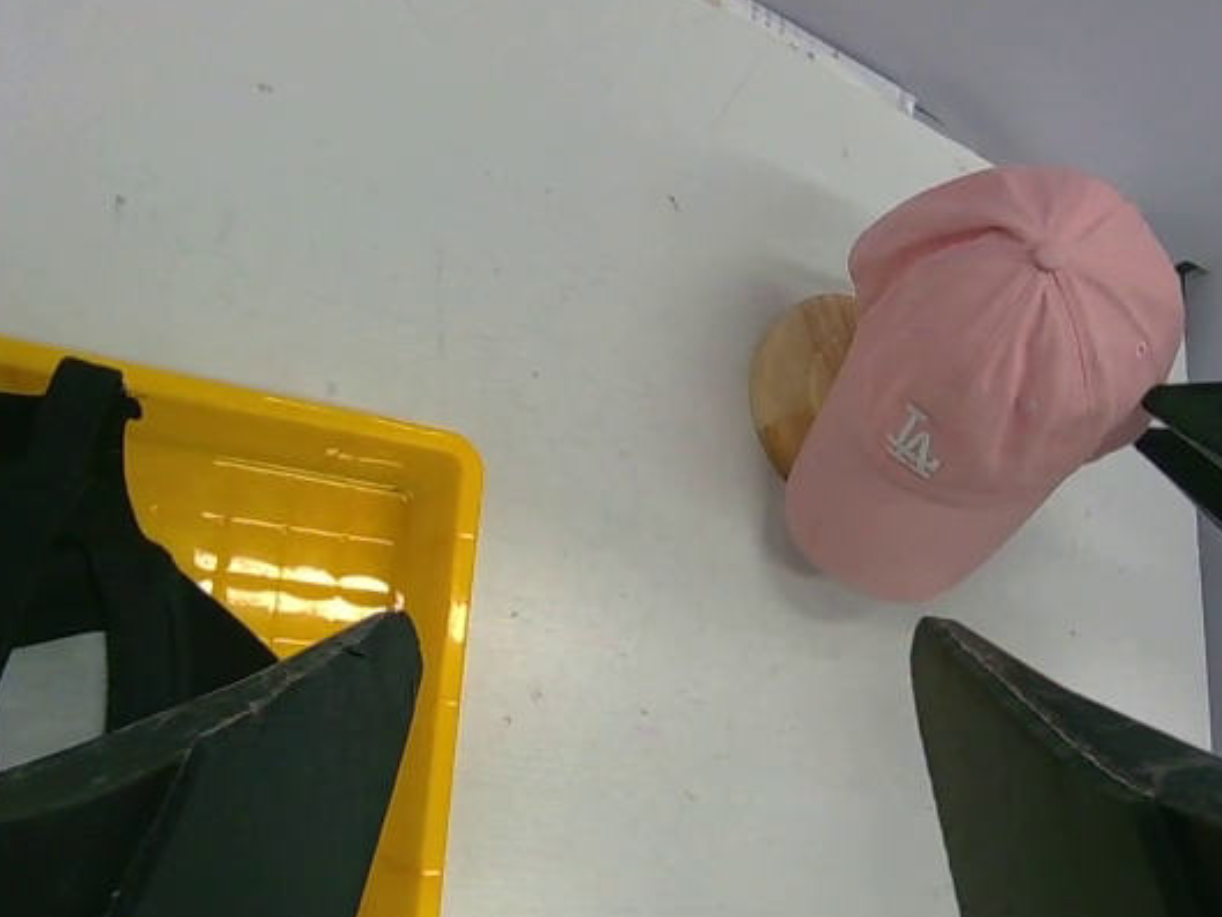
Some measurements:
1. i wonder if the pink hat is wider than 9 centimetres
yes
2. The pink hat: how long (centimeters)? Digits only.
25.2
